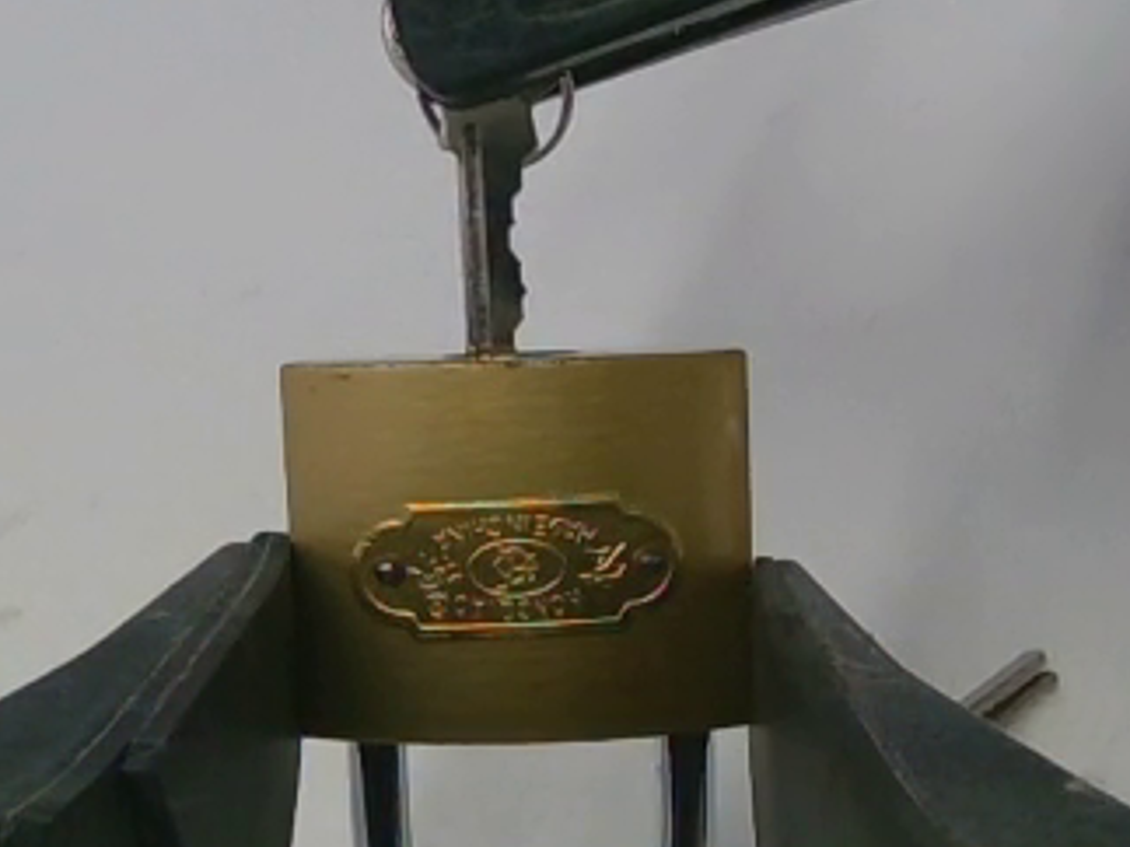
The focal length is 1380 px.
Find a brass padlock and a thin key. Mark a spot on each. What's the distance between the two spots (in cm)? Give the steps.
Brass padlock: pixel (523, 530), depth: about 13.6 cm
Thin key: pixel (491, 138), depth: about 13.5 cm
Gap in the image plane: about 3.9 cm
Depth gap = 13.6 - 13.5 = 0.1 cm
Distance = sqrt(gap in the image plane^2 + depth gap^2) = sqrt(3.9^2 + 0.1^2) = 3.9 cm
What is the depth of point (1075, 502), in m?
0.275
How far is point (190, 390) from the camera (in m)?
0.367
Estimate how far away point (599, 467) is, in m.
0.136
